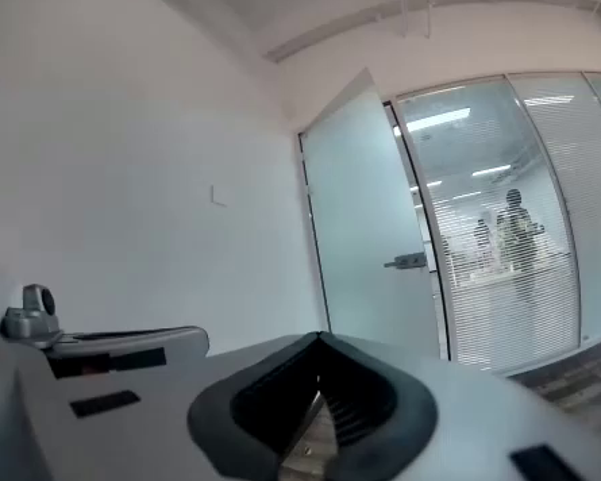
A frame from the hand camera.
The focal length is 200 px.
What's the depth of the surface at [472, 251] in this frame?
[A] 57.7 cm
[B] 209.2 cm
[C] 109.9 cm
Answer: [C]
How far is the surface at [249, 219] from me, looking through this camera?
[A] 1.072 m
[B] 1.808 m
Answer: [A]
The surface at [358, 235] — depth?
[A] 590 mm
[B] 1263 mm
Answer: [B]
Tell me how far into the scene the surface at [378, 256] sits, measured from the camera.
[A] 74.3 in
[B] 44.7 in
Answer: [B]
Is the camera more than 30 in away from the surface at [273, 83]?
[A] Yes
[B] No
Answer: [A]
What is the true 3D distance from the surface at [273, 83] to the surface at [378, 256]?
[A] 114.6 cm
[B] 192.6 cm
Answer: [B]
